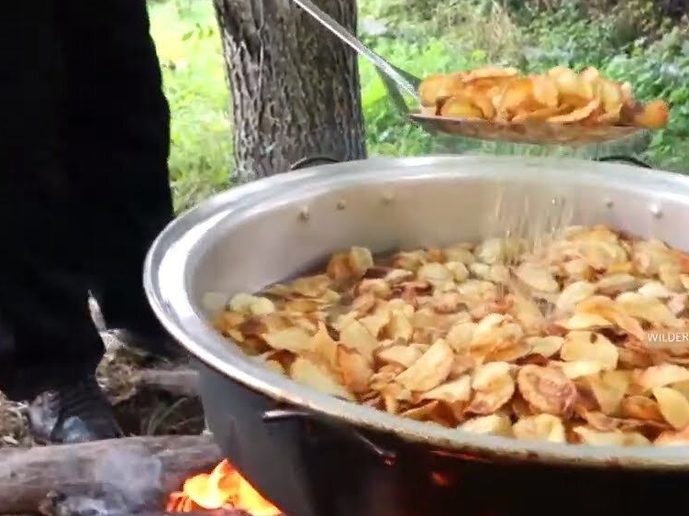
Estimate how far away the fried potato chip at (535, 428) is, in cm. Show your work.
Edges: (512, 425), (565, 430)
Physical size ≈ 6.0 cm
Apparent size = √((565 - 512)² + (430 - 425)²) = 53 px
Focal length ≈ 1000 px
Depth = focal length · physical size / apparent size = 1000 · 6.0 / 53 = 113.2 cm
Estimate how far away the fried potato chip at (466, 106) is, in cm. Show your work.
Edges: (438, 110), (487, 116)
Physical size ≈ 7.9 cm
Apparent size = √((487 - 438)² + (116 - 110)²) = 49 px
Depth = focal length · physical size / apparent size = 1000 · 7.9 / 49 = 161.2 cm
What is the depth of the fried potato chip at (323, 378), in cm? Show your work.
Edges: (289, 369), (353, 394)
Physical size ≈ 8.3 cm
Apparent size = √((353 - 289)² + (394 - 369)²) = 69 px
Depth = focal length · physical size / apparent size = 1000 · 8.3 / 69 = 120.3 cm
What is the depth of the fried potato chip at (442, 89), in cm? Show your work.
Edges: (419, 86), (458, 86)
Physical size ≈ 6.6 cm
Apparent size = 458 - 419 = 39 px
Depth = focal length · physical size / apparent size = 1000 · 6.6 / 39 = 169.2 cm
